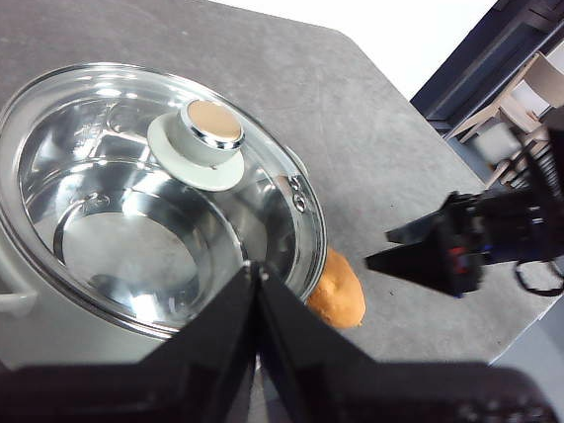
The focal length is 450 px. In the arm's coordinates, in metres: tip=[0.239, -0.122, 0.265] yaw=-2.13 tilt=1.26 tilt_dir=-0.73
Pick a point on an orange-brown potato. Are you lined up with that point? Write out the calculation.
Orange-brown potato: at (337, 299)
Where the gripper would land, going straight down: below the picture
Error right in the picture: about 0.180 m
Error up in the picture: about 0.167 m
Picture right, in the arm's axes = (cos(yaw), sin(yaw)) = (cos(-2.13), sin(-2.13)) = (-0.531, -0.848)
Picture up, in the arm's axes = (-sin(yaw), cos(yaw)) = (0.848, -0.531)
Move = error right * picture right + error up * picture up = 0.180 * (-0.531, -0.848) + 0.167 * (0.848, -0.531) = (0.046, -0.241) m
New position = tip + move = (0.239, -0.122) + (0.046, -0.241) = (0.285, -0.363) m
Length of the move = sqrt(0.046^2 + (-0.241)^2) = 0.245 m
Lined up (within 0.02 m)? 0.245 >= 0.02, so no
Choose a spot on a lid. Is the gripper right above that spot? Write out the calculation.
Lid: at (139, 188)
Where the gripper would land, going straight down: below the picture
Error right in the picture: about -0.022 m
Error up in the picture: about 0.223 m
Picture right, in the arm's axes = (cos(yaw), sin(yaw)) = (cos(-2.13), sin(-2.13)) = (-0.531, -0.848)
Picture up, in the arm's axes = (-sin(yaw), cos(yaw)) = (0.848, -0.531)
Move = error right * picture right + error up * picture up = -0.022 * (-0.531, -0.848) + 0.223 * (0.848, -0.531) = (0.201, -0.100) m
New position = tip + move = (0.239, -0.122) + (0.201, -0.100) = (0.440, -0.222) m
Length of the move = sqrt(0.201^2 + (-0.100)^2) = 0.225 m
Lined up (within 0.02 m)? 0.225 >= 0.02, so no
